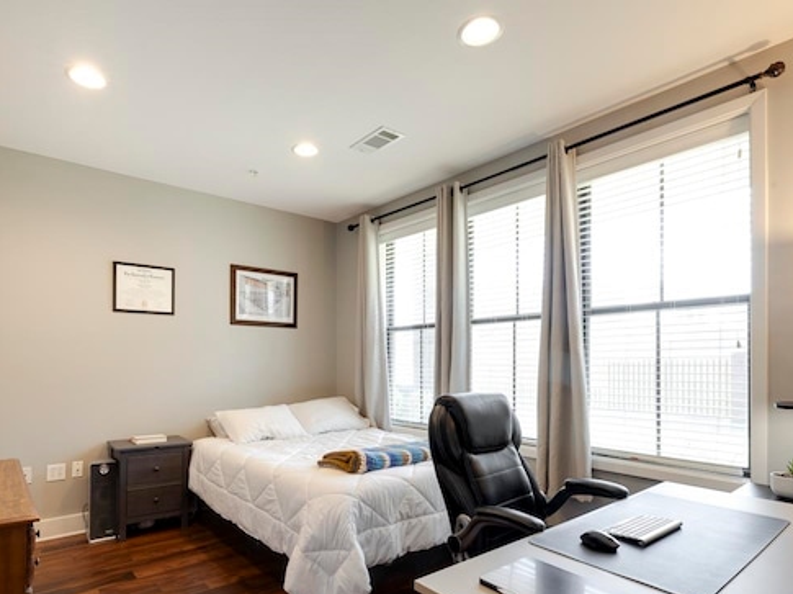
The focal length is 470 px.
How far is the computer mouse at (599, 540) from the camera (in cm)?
129.8
